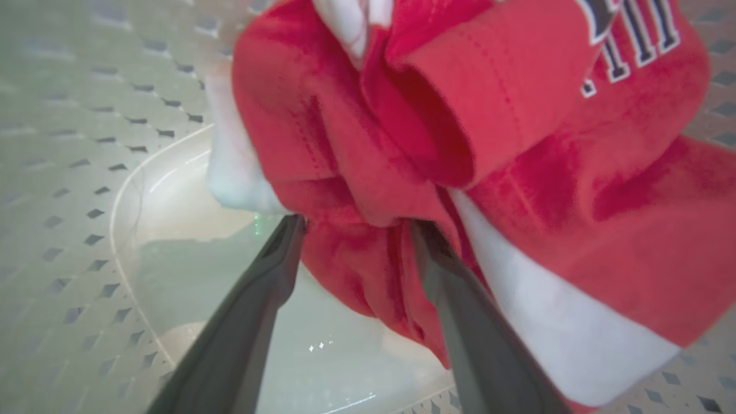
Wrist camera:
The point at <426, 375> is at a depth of 17 centimeters.
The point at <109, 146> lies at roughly 10 centimeters from the camera.
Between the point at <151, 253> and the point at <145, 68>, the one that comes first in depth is the point at <145, 68>.
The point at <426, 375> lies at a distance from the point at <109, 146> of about 20 centimeters.
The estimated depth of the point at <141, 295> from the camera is 13 centimeters.
